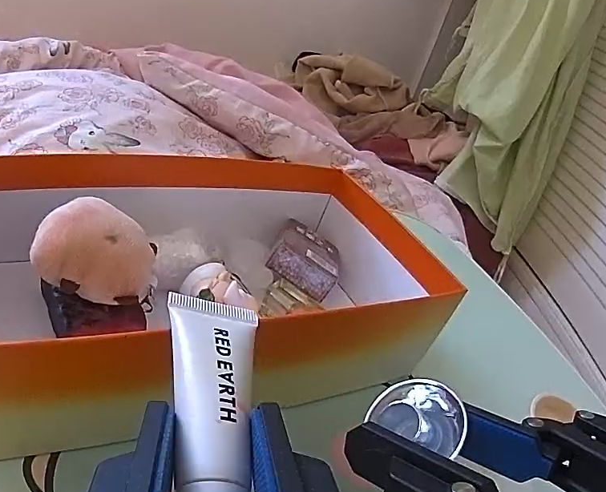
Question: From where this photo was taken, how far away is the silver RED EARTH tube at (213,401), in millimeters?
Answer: ~116 millimeters

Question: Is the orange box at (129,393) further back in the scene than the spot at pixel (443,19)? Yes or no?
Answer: no

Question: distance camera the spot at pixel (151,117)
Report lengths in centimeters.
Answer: ~49.6 centimeters

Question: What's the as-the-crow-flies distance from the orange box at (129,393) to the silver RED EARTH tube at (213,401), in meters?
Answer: ~0.063 meters

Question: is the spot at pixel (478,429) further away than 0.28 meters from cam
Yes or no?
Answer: no

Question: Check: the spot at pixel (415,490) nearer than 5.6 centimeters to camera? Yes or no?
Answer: no

